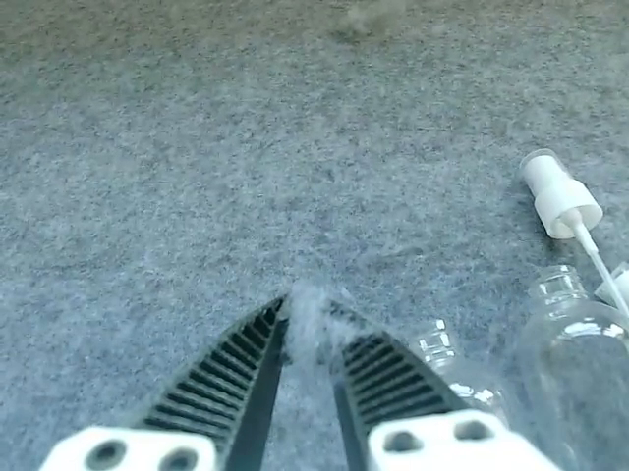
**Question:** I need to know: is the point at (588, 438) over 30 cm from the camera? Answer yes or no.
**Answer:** No

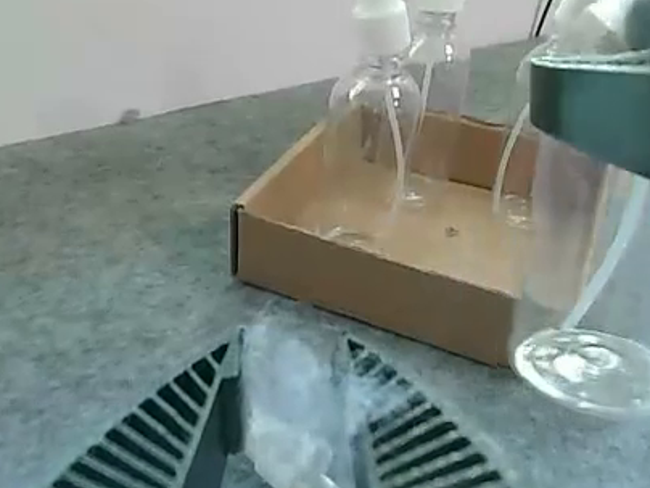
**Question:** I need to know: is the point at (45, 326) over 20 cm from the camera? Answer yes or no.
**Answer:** Yes

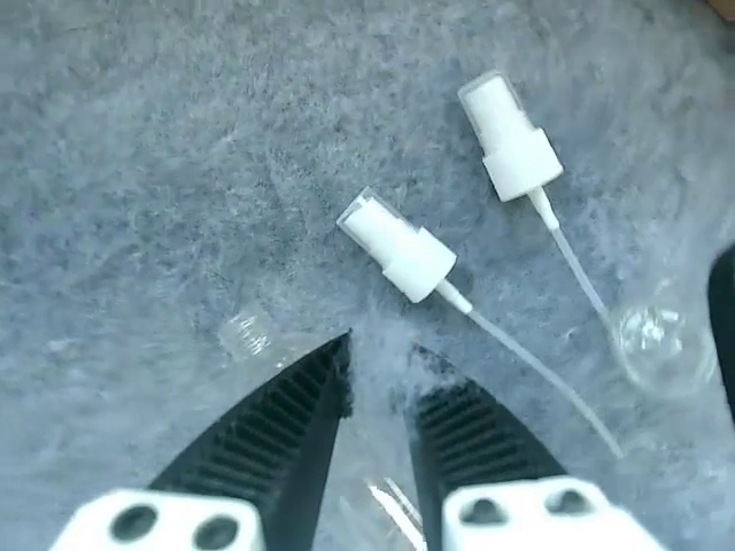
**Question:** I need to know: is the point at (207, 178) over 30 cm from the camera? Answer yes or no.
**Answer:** No

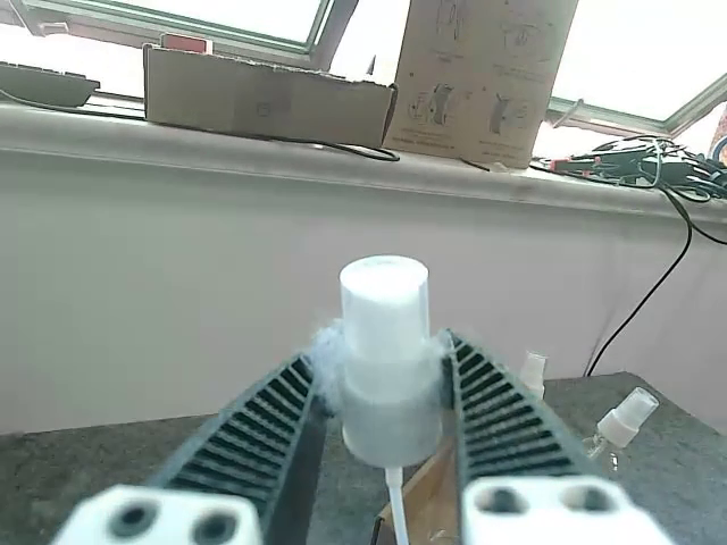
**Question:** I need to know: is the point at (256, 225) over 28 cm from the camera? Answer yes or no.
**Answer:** Yes

